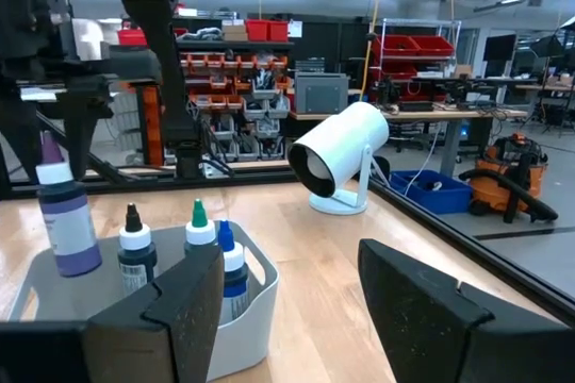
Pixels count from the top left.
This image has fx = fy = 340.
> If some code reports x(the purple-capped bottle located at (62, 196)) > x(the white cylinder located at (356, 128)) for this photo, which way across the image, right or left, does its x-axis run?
left
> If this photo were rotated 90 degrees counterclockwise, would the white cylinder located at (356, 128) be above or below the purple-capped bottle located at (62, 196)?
above
